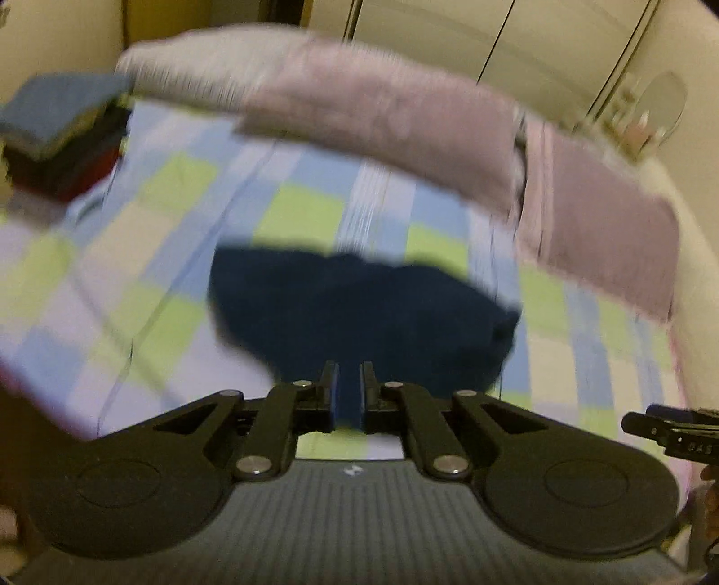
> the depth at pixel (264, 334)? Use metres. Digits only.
0.500
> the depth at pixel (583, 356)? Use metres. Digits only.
0.652
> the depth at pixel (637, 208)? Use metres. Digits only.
0.786
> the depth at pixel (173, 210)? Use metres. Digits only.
0.594
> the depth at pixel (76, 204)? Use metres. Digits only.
0.501
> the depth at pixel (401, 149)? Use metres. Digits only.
0.759
